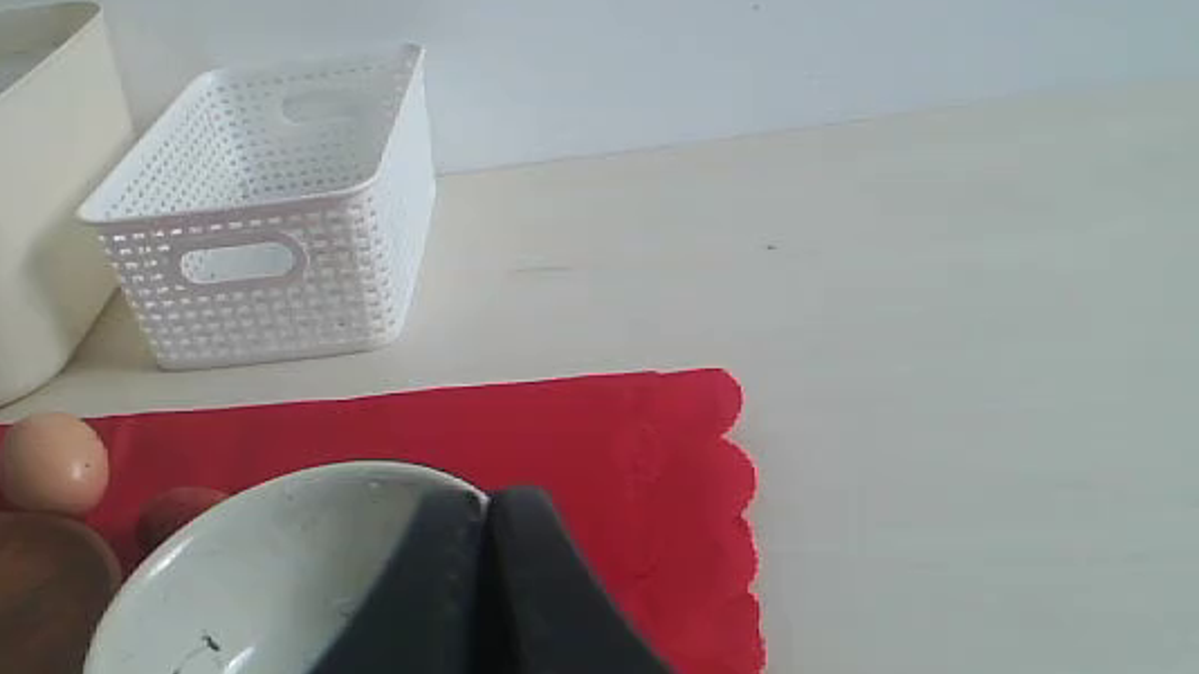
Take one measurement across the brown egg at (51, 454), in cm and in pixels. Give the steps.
Actual size ≈ 4.1 cm
Opposite edges: (51, 414), (51, 511)
Size in pixels = 511 - 414 = 97 px
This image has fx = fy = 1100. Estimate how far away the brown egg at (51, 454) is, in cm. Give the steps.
Depth = focal length × actual size / size in pixels = 1100 × 4.1 / 97 = 46.5 cm
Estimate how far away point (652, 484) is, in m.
0.405
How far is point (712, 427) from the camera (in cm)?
42.3
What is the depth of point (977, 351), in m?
0.458
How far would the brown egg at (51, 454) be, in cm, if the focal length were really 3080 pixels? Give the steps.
Depth = focal length × actual size / size in pixels = 3080 × 4.1 / 97 = 130.2 cm
